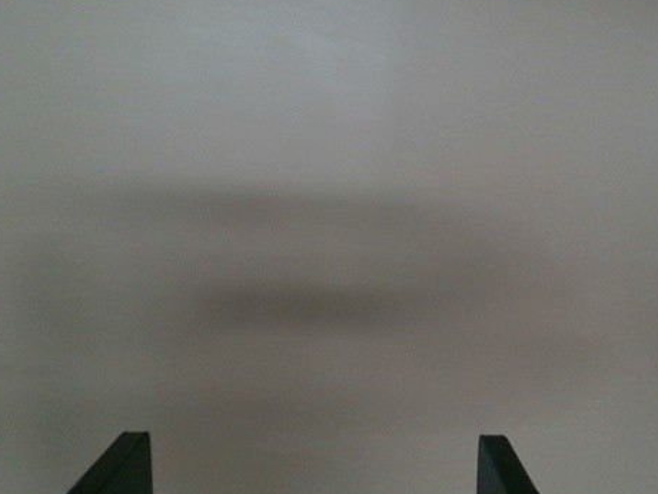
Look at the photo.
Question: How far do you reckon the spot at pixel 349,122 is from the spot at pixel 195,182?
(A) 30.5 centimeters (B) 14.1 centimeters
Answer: B

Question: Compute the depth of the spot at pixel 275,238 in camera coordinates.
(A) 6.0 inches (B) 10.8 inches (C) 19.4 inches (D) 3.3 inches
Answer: C

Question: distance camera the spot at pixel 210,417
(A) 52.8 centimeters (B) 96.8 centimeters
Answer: A

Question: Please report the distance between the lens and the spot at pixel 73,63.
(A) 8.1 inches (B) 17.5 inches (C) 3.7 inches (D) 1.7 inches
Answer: B

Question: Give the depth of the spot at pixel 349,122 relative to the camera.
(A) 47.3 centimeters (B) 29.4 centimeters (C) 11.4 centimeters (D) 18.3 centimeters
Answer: A

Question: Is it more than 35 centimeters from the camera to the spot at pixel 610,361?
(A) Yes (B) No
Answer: A

